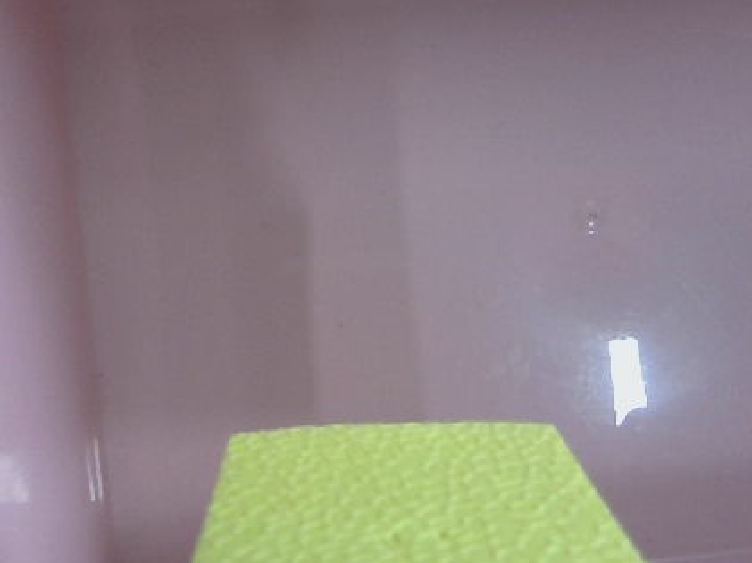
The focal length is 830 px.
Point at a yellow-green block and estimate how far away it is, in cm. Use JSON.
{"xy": [463, 524], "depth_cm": 10.3}
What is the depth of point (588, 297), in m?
0.255
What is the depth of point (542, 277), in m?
0.254
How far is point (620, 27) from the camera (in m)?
0.251
